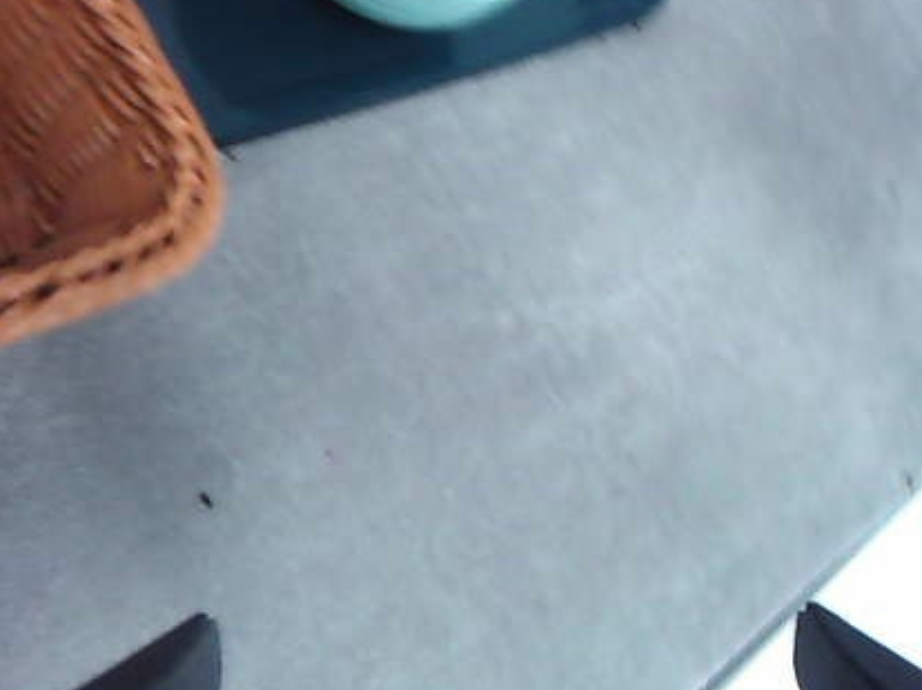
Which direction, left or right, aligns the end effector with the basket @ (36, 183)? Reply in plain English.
The basket is positioned to the gripper's left.
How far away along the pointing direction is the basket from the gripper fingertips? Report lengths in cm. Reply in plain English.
Depth-wise, along the approach, the basket lies in front of the fingers by 20.1 cm.
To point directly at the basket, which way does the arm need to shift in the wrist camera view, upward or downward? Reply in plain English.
Seen from the hand camera, aiming at the basket calls for a shift up.
